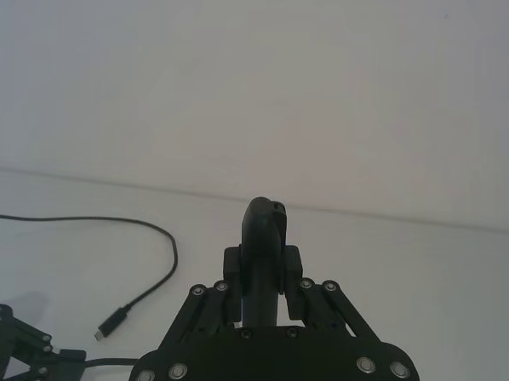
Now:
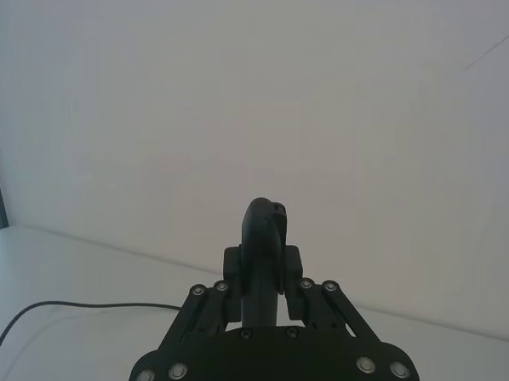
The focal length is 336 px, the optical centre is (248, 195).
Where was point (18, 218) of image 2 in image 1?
out of view
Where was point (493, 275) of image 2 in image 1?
[419, 165]
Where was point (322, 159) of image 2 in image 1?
[264, 58]
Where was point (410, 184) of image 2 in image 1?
[349, 80]
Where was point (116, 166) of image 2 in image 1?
[44, 80]
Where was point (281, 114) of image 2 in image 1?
[221, 10]
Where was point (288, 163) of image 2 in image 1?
[231, 65]
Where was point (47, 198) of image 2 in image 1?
out of view
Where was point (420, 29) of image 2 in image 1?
out of view
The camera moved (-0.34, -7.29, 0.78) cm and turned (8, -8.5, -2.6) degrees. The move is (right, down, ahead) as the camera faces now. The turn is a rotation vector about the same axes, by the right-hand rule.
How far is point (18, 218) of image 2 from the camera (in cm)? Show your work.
Same point in image 1: out of view, so can't triangulate
Estimated depth ≈ 82.2 cm
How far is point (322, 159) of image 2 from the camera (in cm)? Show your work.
Same point in image 1: (264, 58)
Lens distortion: small
Without the rotation = (264, 58) rotated by (-8, 8.5, 2.6) degrees = (318, 110)
Disparity in y = 110 - 159 = -49 px
Pixels from centre = 110 - 195 = -85 px
Depth = (focal length × move down - pixels from centre × move ahead) / disparity = (336 × (-7.29) - (-85) × 0.78) / (-49) = (-2449.44 - (-66.3)) / (-49) = -2383.14 / (-49) = 48.6 cm
